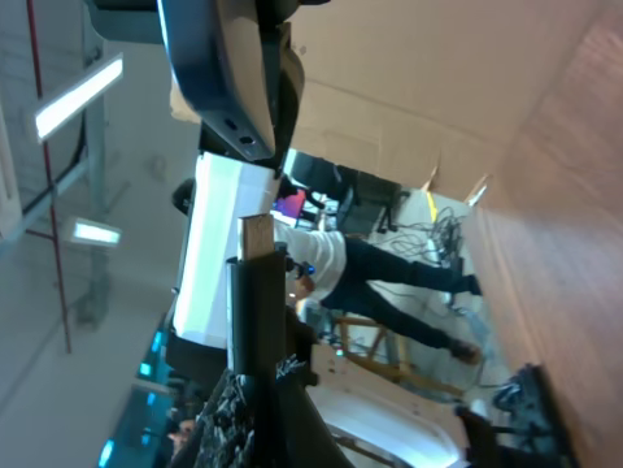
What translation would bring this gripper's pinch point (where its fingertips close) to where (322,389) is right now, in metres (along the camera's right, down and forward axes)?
(0.019, 0.116, 0.316)

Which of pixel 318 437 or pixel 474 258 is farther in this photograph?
pixel 474 258

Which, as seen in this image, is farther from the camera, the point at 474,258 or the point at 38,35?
the point at 38,35

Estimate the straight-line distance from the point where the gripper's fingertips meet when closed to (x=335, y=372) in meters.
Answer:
0.351

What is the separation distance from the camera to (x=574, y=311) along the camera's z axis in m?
0.690

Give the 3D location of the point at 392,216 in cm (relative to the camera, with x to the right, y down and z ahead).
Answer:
(80.9, -17.8, 437.8)

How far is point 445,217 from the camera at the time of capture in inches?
138.47

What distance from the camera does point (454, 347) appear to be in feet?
9.489

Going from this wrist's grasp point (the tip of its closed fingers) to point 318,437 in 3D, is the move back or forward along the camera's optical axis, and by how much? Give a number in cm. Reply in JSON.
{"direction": "back", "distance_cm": 3.2}

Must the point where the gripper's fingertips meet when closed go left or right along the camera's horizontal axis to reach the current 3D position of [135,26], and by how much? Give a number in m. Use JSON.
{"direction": "left", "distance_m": 0.091}

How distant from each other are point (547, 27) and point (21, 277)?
408.0 cm

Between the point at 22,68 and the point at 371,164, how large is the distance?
2.792 metres

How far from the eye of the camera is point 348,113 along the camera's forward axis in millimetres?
1086

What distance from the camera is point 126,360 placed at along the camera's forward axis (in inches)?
183.62

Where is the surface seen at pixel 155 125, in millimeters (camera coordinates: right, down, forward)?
(-1526, -1056, 3967)

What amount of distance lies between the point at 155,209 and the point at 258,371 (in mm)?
4762

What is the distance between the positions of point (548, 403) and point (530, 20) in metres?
0.738

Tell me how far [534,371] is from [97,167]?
13.819 ft

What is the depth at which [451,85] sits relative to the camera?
101.1 centimetres

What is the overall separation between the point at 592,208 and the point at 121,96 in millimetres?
4014

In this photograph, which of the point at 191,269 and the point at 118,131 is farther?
the point at 118,131

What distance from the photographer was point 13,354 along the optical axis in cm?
364.2

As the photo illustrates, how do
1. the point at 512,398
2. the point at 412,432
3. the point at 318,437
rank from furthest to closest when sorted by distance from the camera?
the point at 512,398, the point at 412,432, the point at 318,437

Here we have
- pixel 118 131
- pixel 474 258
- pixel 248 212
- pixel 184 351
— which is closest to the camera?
pixel 248 212

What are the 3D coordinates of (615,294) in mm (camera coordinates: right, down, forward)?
(417, 83, 618)

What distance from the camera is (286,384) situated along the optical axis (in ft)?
0.262

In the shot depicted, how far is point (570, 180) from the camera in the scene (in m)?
0.801
